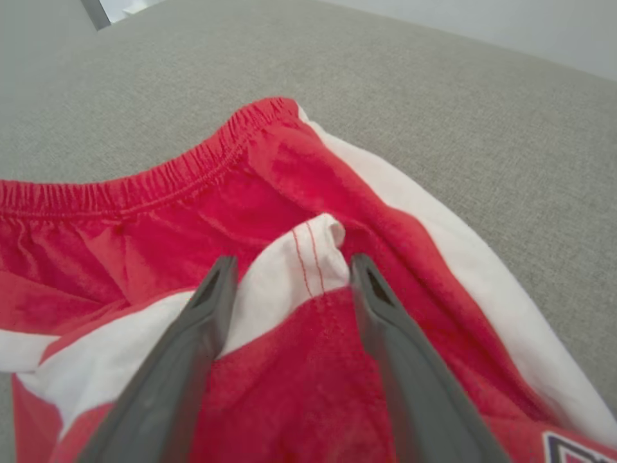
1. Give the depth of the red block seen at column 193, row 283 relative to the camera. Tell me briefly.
The camera can't see the red block from here.
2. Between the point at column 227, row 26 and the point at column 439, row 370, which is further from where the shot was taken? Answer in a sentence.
Given the point at column 439, row 370 and the point at column 227, row 26, the farther one from the lens is the point at column 227, row 26.
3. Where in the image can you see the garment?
column 148, row 238
